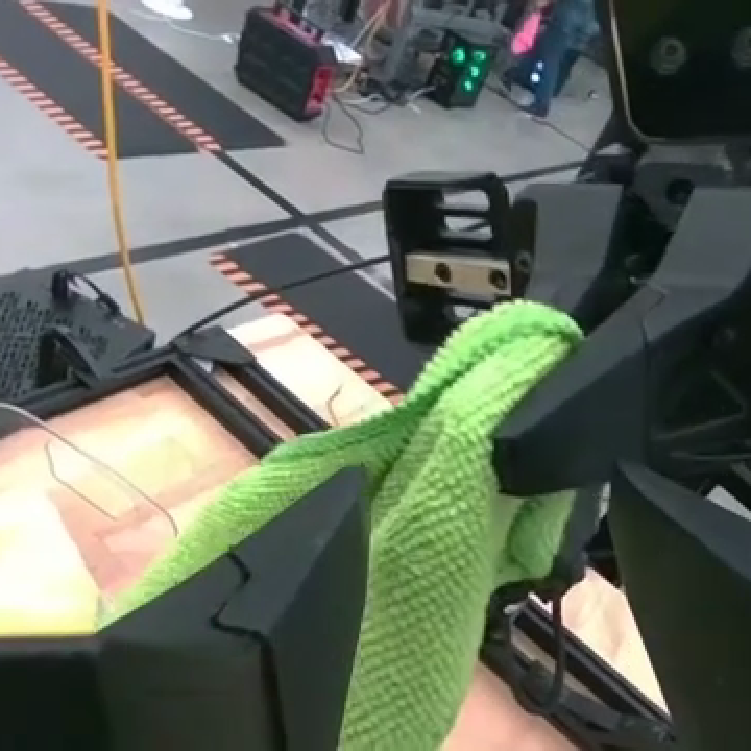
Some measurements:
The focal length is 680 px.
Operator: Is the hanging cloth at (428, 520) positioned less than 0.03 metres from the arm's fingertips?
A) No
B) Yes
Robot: B
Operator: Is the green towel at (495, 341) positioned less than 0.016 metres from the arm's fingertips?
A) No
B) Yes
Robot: A
